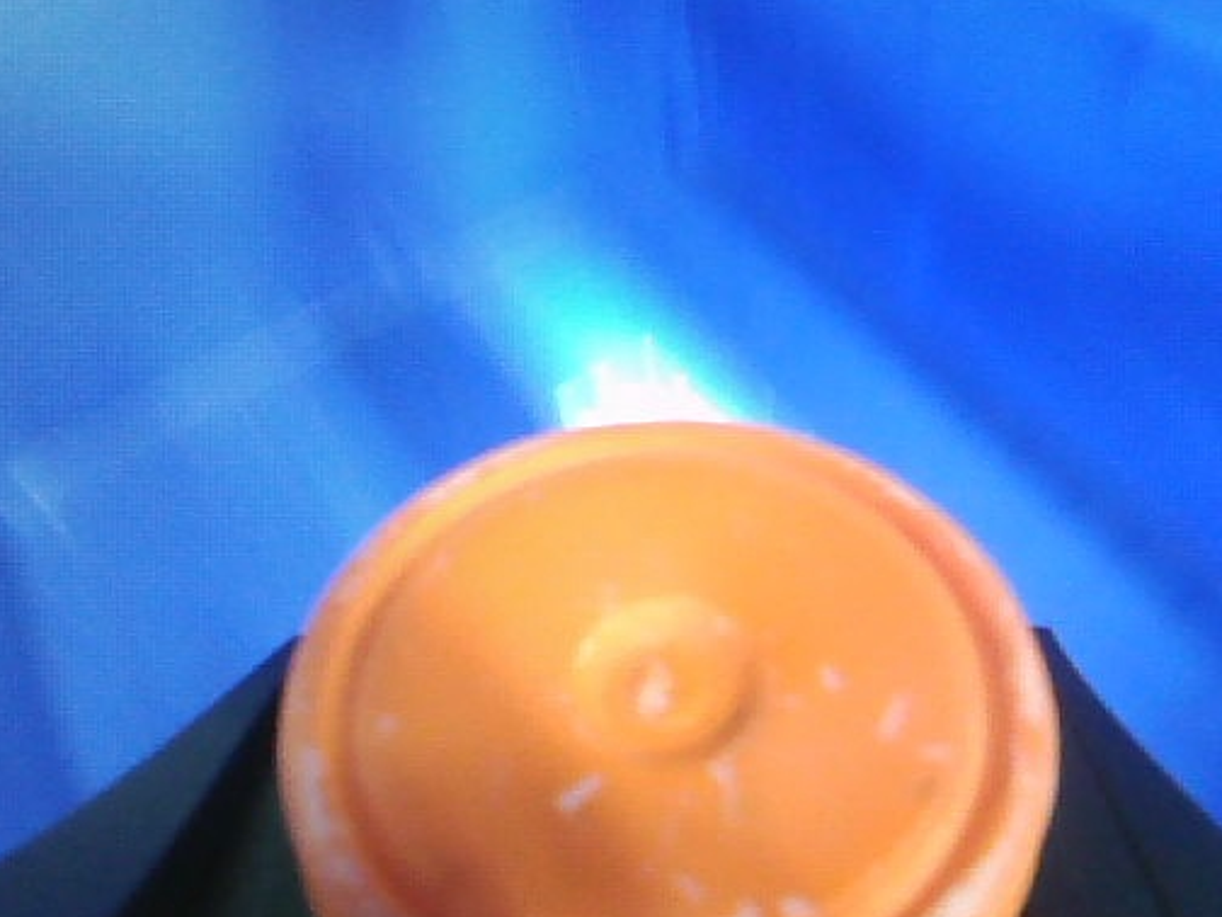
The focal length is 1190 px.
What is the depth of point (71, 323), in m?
0.369
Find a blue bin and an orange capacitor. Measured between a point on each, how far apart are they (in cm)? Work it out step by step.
Blue bin: at (1021, 173), depth ≈ 32.4 cm
Orange capacitor: at (670, 712), depth ≈ 7.9 cm
Difference across the image ≈ 12.5 cm
Depth difference = 32.4 − 7.9 = 24.5 cm
Distance = √(difference across the image² + depth difference²) = √(12.5² + 24.5²) = 27.5 cm
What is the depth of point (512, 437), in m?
0.380
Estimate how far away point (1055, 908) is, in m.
0.073
